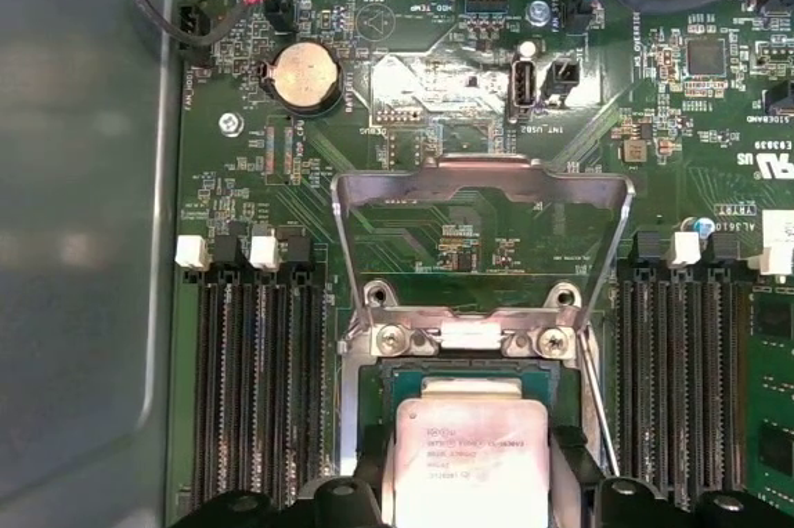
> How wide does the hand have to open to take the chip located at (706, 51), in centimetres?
Probably around 1.2 centimetres.
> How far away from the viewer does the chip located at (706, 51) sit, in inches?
About 6.6 inches from the camera.
